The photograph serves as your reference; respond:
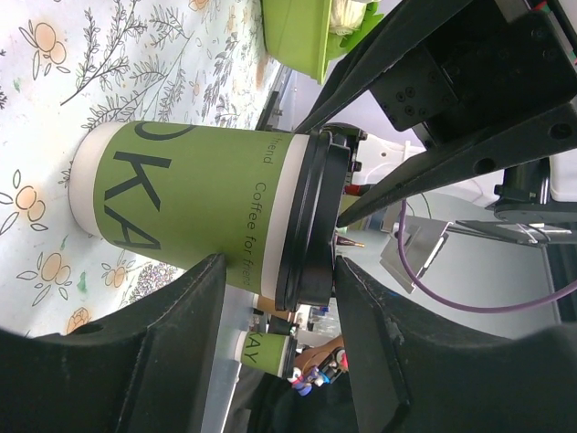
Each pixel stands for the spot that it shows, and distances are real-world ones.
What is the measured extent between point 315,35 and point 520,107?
28.4cm

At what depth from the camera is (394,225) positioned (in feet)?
3.451

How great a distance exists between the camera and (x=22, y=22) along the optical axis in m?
0.122

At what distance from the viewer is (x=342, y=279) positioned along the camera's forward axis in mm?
128

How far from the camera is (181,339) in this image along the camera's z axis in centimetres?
8.6

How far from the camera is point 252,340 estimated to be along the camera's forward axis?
736mm

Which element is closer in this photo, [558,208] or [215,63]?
[215,63]

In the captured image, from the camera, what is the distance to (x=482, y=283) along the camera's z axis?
279.7 cm

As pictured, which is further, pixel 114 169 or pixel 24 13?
pixel 114 169

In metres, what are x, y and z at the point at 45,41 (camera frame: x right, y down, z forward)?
(-0.092, -0.066, 0.132)

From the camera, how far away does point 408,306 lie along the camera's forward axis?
90mm

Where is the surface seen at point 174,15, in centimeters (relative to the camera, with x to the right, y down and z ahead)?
(-7.1, -12.5, 22.1)

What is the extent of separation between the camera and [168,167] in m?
0.150

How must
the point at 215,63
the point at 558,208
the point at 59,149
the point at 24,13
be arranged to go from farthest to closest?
the point at 558,208
the point at 215,63
the point at 59,149
the point at 24,13

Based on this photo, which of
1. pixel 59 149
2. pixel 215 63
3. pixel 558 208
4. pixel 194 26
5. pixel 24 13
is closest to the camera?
pixel 24 13

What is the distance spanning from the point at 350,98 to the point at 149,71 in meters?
0.118

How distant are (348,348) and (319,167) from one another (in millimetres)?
67

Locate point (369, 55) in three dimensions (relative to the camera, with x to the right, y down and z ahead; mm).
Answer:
(38, -76, 170)

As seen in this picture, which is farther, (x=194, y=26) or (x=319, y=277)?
(x=194, y=26)

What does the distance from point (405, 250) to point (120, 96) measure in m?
0.959

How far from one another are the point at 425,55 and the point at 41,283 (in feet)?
0.701

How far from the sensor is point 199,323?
0.105m

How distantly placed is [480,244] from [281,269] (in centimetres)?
318.4
